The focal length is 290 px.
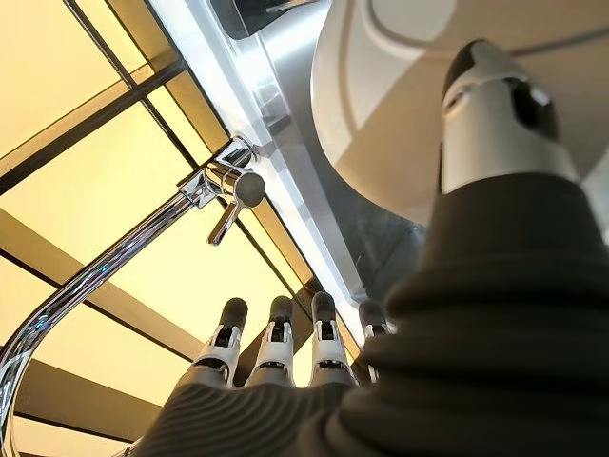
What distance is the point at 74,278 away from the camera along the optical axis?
1.063 ft

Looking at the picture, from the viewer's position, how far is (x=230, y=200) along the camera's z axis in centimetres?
35.1

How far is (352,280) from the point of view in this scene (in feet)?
2.127

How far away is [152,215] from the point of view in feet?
1.156

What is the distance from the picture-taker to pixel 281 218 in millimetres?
519

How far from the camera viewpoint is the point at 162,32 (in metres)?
0.319

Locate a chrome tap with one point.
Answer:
[195, 188]

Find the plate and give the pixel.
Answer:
(400, 105)
